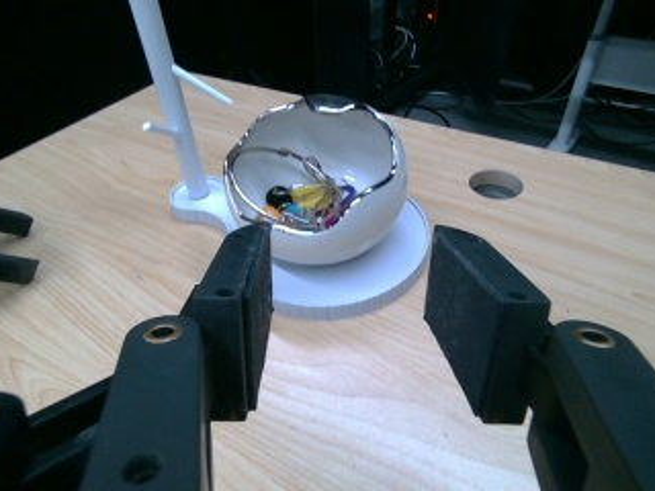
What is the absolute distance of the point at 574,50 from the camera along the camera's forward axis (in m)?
1.739

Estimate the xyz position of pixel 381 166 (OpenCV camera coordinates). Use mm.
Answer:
(44, -64, 361)

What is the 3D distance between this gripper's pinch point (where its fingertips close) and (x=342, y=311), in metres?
0.212

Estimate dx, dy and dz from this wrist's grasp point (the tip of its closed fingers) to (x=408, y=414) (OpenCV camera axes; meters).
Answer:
(0.043, 0.096, 0.157)

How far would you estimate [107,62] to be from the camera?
116.4cm

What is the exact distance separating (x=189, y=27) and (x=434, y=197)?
4.356 ft

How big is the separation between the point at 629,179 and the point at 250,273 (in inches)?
17.96

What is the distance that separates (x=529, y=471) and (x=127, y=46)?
4.409 ft

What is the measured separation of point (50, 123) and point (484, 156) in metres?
1.076

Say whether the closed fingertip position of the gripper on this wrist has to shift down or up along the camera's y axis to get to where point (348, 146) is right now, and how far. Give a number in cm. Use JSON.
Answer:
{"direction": "up", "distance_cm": 8.9}

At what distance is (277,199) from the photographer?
371 mm

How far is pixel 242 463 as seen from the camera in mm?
254

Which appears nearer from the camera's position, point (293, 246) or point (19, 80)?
point (293, 246)

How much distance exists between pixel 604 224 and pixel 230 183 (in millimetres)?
311

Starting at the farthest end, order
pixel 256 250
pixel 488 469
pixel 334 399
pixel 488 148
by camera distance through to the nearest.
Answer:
pixel 488 148 > pixel 334 399 > pixel 488 469 > pixel 256 250

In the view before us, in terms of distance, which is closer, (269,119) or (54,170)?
(269,119)

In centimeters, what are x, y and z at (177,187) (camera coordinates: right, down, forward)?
(-15.2, -5.9, 44.5)

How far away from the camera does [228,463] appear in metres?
0.255

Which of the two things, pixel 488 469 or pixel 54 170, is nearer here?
pixel 488 469

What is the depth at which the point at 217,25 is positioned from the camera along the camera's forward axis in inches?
59.19

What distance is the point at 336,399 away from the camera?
27.9cm

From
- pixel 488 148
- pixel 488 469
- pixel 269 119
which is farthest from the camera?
pixel 488 148

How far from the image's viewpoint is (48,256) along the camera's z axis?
40.5 centimetres

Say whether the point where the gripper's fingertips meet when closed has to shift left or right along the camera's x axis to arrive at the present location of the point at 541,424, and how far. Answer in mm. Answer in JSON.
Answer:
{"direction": "right", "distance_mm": 29}

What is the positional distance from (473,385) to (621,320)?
0.931 ft

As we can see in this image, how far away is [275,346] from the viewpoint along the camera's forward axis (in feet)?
1.023

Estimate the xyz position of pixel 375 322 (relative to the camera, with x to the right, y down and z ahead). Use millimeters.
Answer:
(34, 55, 321)
